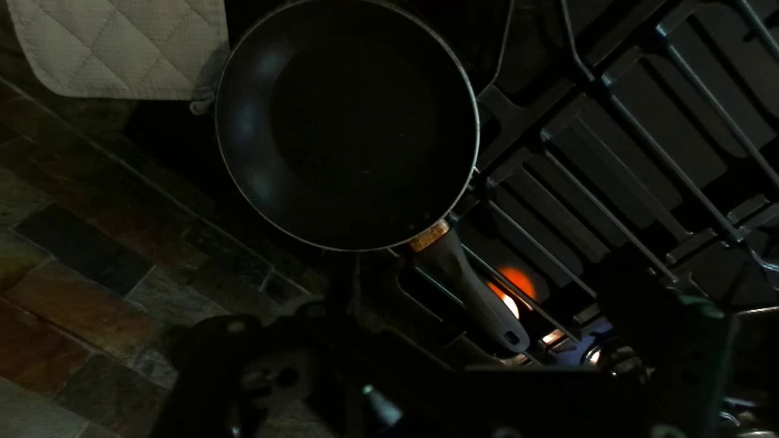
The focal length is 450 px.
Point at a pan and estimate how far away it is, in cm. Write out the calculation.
Pixel: (347, 114)
Edges: (352, 250), (455, 56)
Span in pixels = sqrt((455 - 352)^2 + (250 - 56)^2) = 220 px
Physical span ≈ 19.1 cm
Distance = focal length * physical span / span in pixels = 450 * 19.1 / 220 = 39.1 cm
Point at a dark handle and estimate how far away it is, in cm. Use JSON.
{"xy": [442, 260], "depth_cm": 44.1}
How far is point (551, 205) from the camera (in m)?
0.44
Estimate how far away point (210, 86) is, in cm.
40.7
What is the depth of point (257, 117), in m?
0.41
